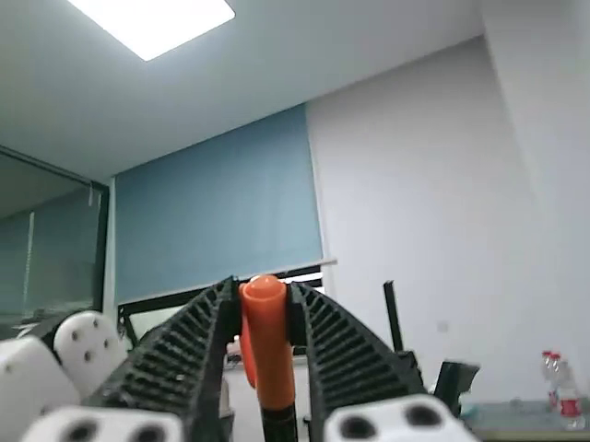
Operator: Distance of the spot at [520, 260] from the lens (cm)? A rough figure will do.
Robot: 169
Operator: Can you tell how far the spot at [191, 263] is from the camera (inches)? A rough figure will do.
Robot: 99
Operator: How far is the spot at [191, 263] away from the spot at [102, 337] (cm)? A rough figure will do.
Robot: 242
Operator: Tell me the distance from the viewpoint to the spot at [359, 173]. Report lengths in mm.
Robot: 2142
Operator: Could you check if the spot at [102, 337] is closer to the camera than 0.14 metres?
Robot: no
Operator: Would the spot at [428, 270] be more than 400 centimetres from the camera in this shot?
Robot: no
